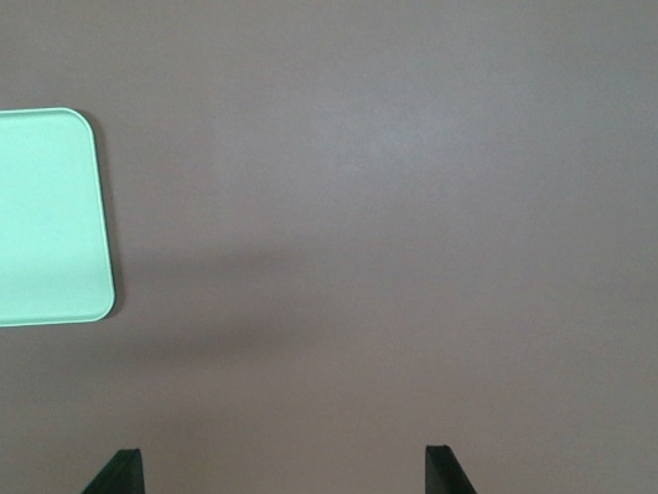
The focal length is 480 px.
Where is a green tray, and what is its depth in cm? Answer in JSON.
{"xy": [11, 232], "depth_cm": 60.3}
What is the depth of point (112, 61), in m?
0.570
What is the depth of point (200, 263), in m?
0.620
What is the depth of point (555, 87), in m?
0.584
